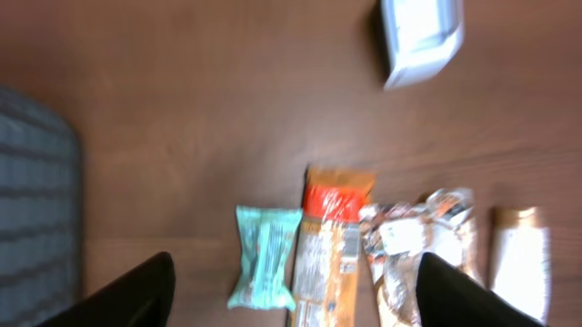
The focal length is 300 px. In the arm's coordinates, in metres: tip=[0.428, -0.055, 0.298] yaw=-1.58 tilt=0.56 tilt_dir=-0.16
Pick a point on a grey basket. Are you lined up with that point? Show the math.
Grey basket: pixel (41, 228)
Going straight down, the gripper lands at: (270, 212)
Error right in the image ≈ -0.230 m
Error up in the image ≈ -0.013 m
Image right, in the arm's axes = (cos(yaw), sin(yaw)) = (cos(-1.58), sin(-1.58)) = (-0.009, -1.000)
Image up, in the arm's axes = (-sin(yaw), cos(yaw)) = (1.000, -0.009)
Move = error right * image right + error up * image up = -0.230 * (-0.009, -1.000) + (-0.013) * (1.000, -0.009) = (-0.011, 0.230) m
Goal = tip + move = (0.428, -0.055) + (-0.011, 0.230) = (0.417, 0.175) m
Length of the move = sqrt((-0.011)^2 + 0.230^2) = 0.230 m
Lined up (within 0.02 m)? 0.230 >= 0.02, so no
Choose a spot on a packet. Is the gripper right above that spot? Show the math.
Packet: pixel (267, 225)
Going straight down, the gripper lands at: (270, 212)
Error right in the image ≈ -0.003 m
Error up in the image ≈ -0.017 m
Image right, in the arm's axes = (cos(yaw), sin(yaw)) = (cos(-1.58), sin(-1.58)) = (-0.009, -1.000)
Image up, in the arm's axes = (-sin(yaw), cos(yaw)) = (1.000, -0.009)
Move = error right * image right + error up * image up = -0.003 * (-0.009, -1.000) + (-0.017) * (1.000, -0.009) = (-0.017, 0.003) m
Goal = tip + move = (0.428, -0.055) + (-0.017, 0.003) = (0.411, -0.052) m
Length of the move = sqrt((-0.017)^2 + 0.003^2) = 0.017 m
Lined up (within 0.02 m)? 0.017 < 0.02, so yes
